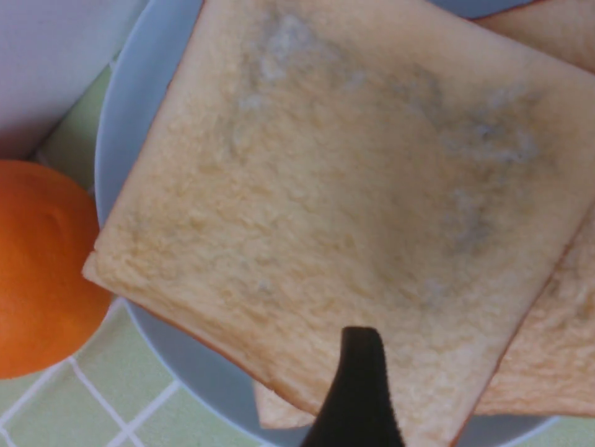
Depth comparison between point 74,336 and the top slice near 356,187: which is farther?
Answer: Point 74,336, I'd say.
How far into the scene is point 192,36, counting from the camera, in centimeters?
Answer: 14.7 cm.
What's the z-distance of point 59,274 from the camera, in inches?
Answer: The depth is 7.6 in.
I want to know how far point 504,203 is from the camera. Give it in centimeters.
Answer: It's roughly 13.7 cm from the lens.
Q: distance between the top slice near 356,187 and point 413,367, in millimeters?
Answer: Best guess: 48 mm.
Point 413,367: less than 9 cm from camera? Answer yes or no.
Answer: No.
